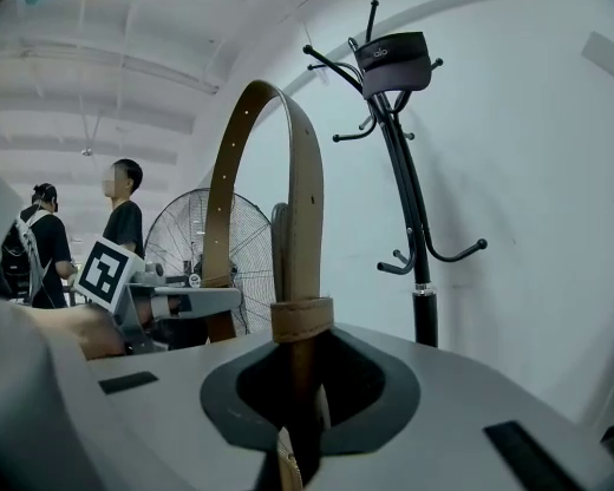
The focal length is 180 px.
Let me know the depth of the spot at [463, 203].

The camera is 44.8 cm from the spot at [463, 203].

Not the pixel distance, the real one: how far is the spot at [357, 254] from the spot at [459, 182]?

The distance is about 46.3 cm.

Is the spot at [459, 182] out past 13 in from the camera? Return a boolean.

true

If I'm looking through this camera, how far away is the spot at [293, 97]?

That's 94.5 cm.

